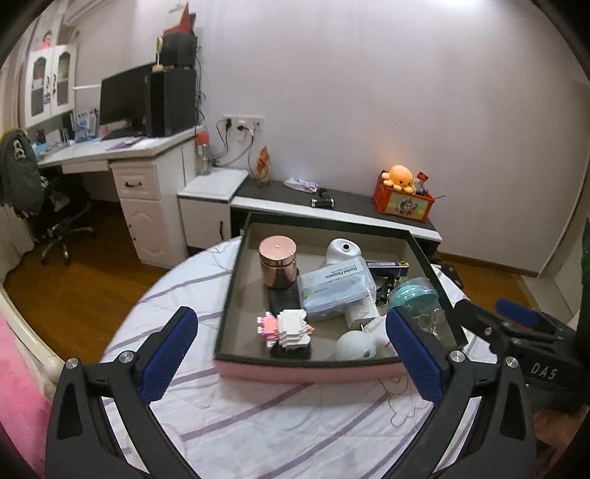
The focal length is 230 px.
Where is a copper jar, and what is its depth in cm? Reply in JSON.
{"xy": [277, 250], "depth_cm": 27.3}
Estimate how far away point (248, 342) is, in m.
0.24
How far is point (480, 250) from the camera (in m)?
1.52
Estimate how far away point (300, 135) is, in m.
1.22
